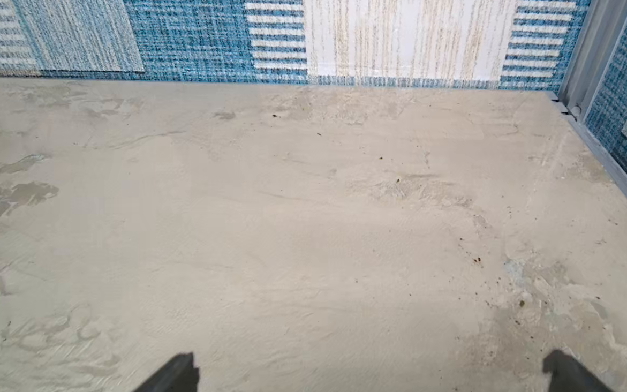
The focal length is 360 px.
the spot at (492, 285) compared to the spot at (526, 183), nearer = The spot at (492, 285).
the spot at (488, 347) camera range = 20 cm.
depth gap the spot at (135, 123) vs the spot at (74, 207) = 8 cm.
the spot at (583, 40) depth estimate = 39 cm.
